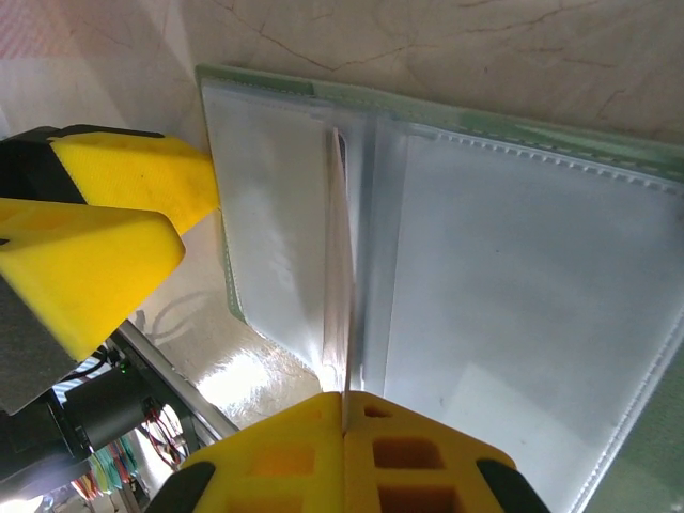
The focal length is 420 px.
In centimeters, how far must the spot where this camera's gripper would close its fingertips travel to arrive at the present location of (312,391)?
8.1

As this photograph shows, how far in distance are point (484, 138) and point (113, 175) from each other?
132mm

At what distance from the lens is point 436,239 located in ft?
0.307

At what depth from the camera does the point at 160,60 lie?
16.7 centimetres

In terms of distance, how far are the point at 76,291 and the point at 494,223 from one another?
0.318 ft

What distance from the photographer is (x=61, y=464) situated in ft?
1.111

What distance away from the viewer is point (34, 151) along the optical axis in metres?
0.150

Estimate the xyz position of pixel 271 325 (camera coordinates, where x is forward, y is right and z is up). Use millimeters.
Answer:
(160, -25, -26)

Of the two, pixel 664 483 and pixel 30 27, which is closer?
pixel 664 483

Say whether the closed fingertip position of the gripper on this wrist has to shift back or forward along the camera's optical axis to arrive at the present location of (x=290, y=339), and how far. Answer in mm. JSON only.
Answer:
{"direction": "forward", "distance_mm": 62}

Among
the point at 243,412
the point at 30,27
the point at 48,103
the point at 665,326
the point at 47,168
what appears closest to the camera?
the point at 665,326

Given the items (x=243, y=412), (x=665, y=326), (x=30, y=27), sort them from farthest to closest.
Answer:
(x=30, y=27) > (x=243, y=412) > (x=665, y=326)

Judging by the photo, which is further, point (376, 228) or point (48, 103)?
point (48, 103)

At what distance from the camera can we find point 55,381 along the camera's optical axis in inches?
4.31

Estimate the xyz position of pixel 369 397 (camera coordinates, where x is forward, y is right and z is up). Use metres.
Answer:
(0.086, 0.007, -0.028)

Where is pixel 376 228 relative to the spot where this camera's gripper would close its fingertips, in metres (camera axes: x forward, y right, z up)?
(0.012, 0.008, 0.043)

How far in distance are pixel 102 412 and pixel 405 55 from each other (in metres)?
0.399

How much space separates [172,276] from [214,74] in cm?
14.0

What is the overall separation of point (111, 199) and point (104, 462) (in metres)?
0.784

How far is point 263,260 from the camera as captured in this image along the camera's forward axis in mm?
147

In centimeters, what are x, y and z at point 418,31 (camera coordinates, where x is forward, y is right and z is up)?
(8.5, 1.7, 4.6)

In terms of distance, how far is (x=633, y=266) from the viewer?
0.223 feet

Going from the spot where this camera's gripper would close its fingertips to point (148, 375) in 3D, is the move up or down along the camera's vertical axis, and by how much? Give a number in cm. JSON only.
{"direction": "down", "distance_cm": 7.1}

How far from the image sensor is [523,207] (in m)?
0.078

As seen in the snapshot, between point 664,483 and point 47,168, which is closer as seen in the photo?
point 664,483

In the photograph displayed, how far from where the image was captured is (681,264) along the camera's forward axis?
0.207 ft
